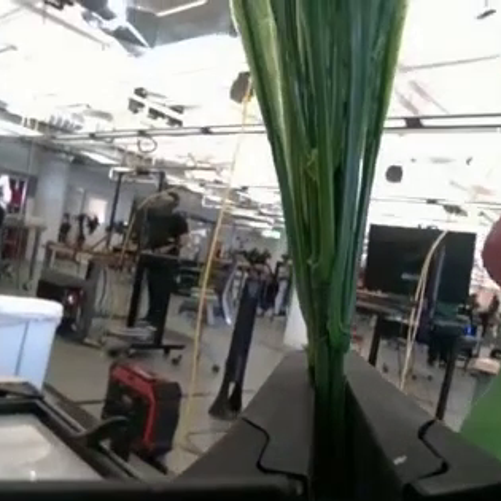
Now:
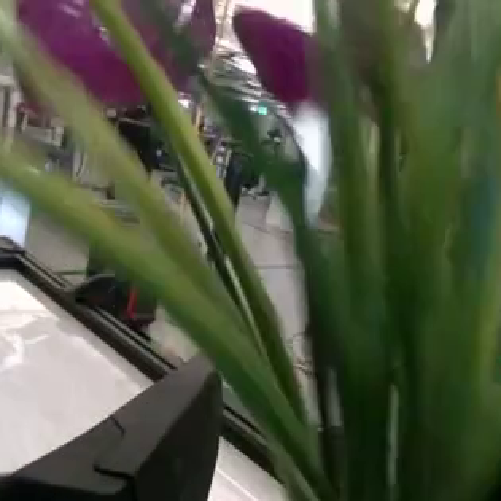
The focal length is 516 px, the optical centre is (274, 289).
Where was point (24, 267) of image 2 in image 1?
[41, 412]
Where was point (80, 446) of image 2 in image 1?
on the gripper
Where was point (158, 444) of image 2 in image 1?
on the gripper
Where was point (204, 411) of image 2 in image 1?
on the gripper
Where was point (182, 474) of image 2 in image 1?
on the gripper
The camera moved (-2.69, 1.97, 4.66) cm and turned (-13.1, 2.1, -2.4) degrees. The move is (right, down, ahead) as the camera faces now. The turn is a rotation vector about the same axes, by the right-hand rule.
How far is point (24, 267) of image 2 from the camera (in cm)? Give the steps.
In image 1: (41, 412)
Lens distortion: small
With the camera's turn undone = (41, 412) rotated by (13.1, -2.1, 2.4) degrees = (22, 283)
Shift in y = 283 - 267 = 16 px
Pixels from centre = 283 - 289 = -6 px
Depth = (focal length × move down - pixels from centre × move ahead) / shift = (516 × 1.97 - (-6) × 4.66) / 16 = (1016.52 - (-27.96)) / 16 = 1044.48 / 16 = 65.3 cm
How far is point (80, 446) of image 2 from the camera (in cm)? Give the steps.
In image 1: it moves with the camera, so can't triangulate
Estimated depth ≈ 6.6 cm
